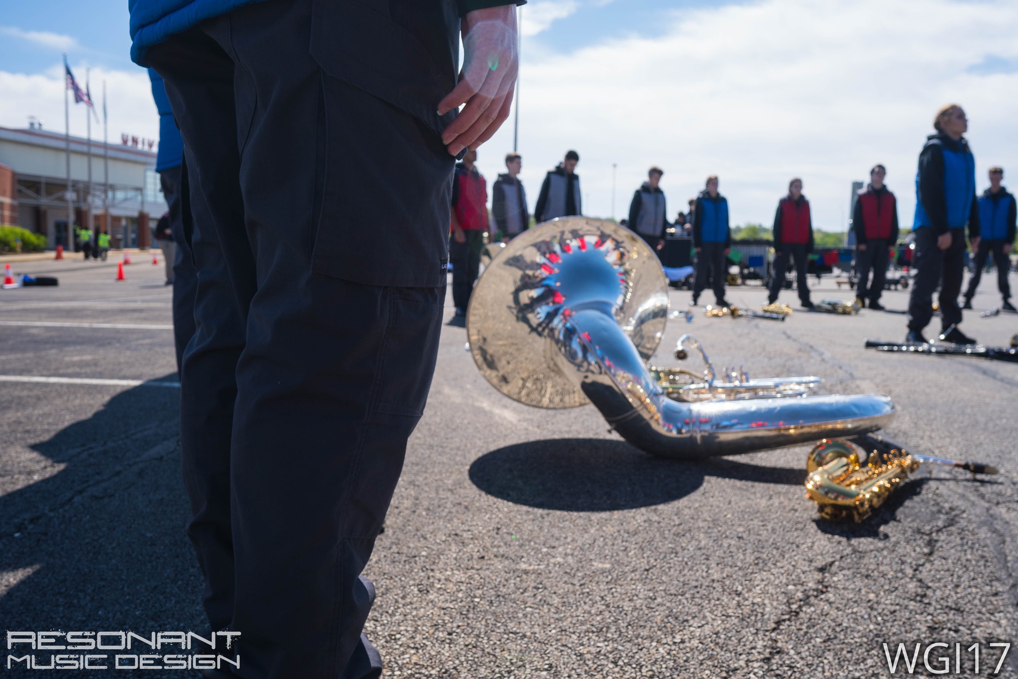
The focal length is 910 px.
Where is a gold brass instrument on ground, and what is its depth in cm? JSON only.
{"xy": [863, 474], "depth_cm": 258.1}
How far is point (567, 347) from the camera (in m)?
2.996
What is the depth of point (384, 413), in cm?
151.3
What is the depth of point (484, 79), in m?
1.562
